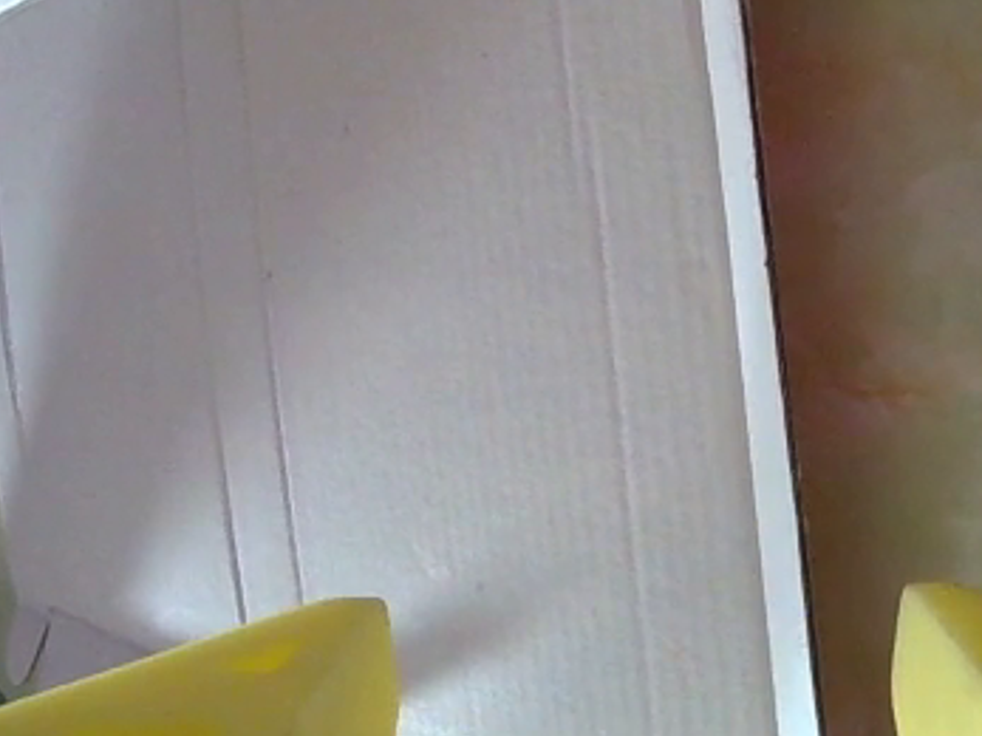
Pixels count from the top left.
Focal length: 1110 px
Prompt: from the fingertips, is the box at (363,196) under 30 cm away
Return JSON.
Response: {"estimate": true}

